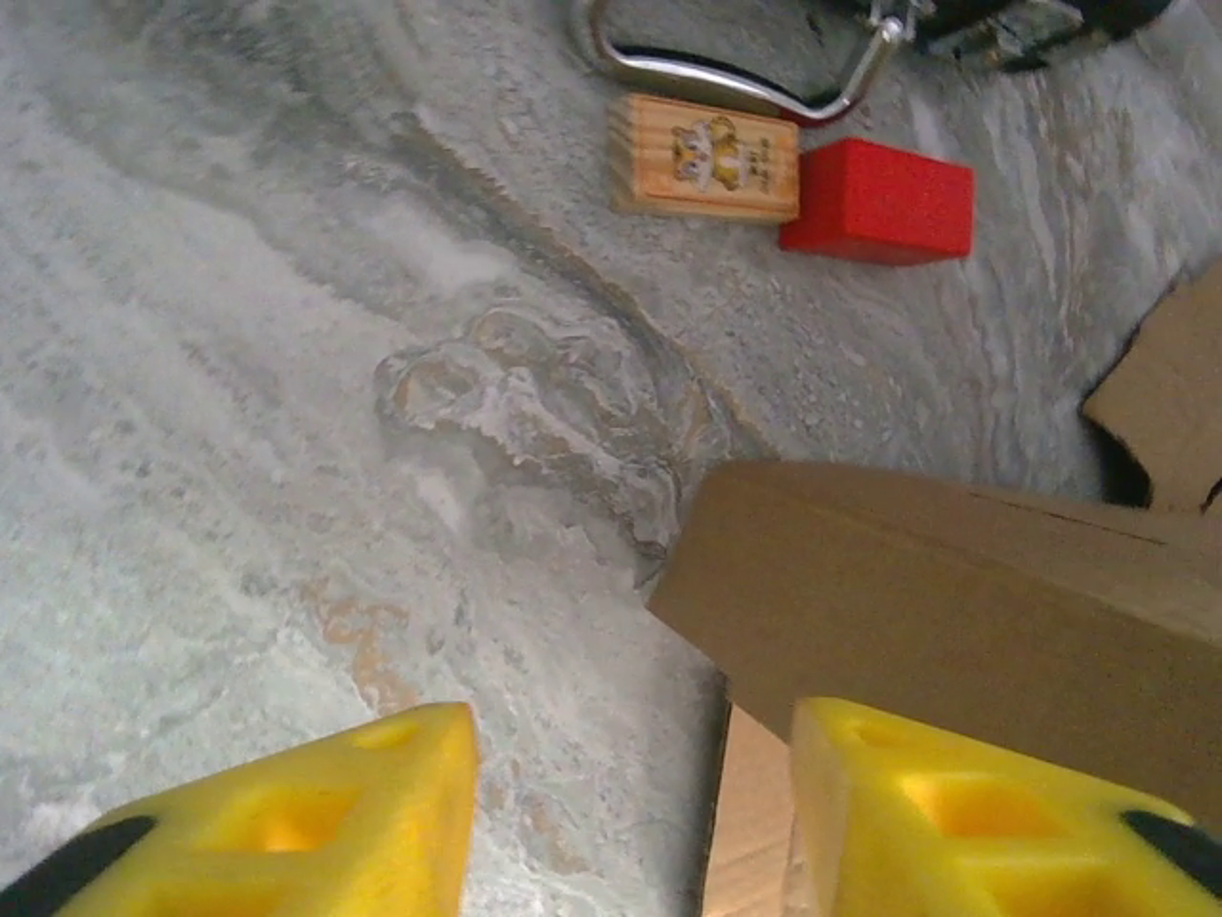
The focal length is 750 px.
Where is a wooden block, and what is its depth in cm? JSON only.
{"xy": [694, 161], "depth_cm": 21.2}
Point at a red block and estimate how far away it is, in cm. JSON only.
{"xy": [884, 205], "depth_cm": 22.9}
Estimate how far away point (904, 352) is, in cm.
28.2
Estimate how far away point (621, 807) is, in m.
0.235
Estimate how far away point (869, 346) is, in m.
0.273
